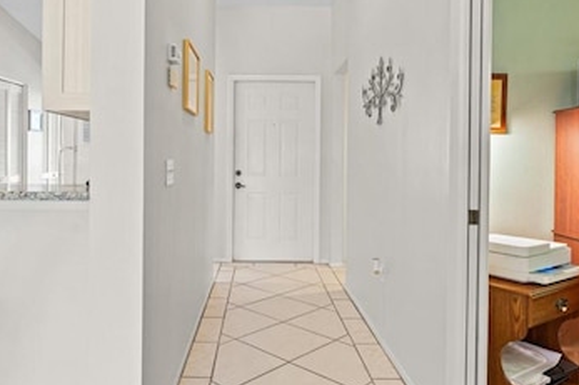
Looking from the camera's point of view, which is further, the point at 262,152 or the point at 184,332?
the point at 262,152

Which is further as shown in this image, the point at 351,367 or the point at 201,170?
the point at 201,170

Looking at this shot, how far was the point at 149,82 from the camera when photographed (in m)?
1.66

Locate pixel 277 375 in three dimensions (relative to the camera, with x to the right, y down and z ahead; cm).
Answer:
(-7, 96, 256)

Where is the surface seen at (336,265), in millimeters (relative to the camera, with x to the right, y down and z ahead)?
(475, 762, 5101)

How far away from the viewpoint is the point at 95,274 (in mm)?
1625

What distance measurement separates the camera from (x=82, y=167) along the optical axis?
6819 millimetres

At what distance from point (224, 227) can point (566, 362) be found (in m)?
3.35

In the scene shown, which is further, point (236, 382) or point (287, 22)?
point (287, 22)

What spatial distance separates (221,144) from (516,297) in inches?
138

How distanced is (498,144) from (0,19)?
16.8 ft

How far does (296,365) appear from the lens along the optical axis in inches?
106

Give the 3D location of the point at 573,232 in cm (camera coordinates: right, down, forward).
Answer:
(153, 21, 268)

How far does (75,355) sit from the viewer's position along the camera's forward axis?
1.80 m

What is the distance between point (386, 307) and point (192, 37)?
6.53 feet

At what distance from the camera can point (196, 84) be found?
2.84 meters

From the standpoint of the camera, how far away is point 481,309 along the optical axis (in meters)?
1.91

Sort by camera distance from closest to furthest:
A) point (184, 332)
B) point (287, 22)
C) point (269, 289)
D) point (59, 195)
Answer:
1. point (59, 195)
2. point (184, 332)
3. point (269, 289)
4. point (287, 22)

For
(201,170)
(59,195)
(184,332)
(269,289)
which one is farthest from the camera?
(269,289)

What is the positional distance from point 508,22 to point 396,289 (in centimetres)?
170

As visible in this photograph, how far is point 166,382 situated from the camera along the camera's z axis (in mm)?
2123

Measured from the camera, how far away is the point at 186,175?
2.59 m

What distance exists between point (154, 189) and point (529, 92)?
7.50 ft
